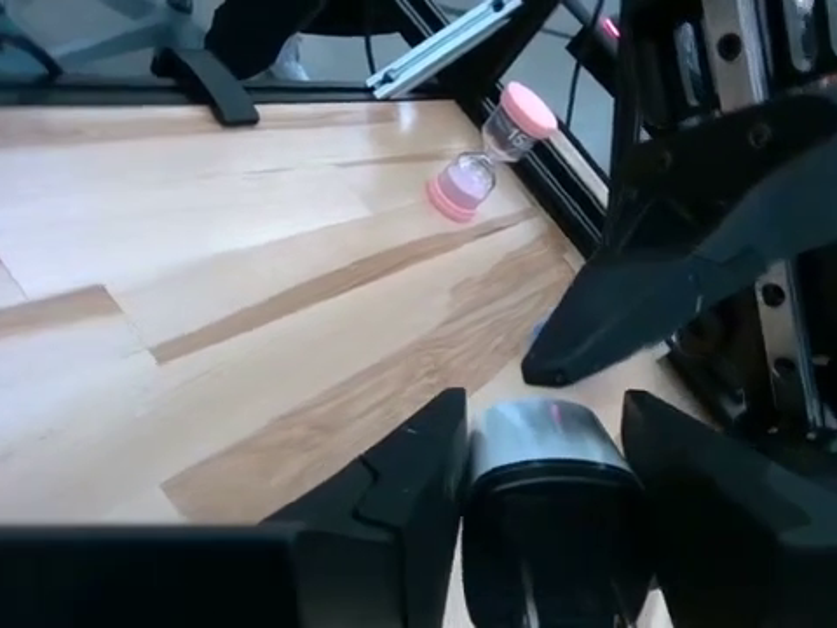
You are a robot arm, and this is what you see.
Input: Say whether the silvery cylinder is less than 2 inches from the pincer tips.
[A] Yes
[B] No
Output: [A] Yes
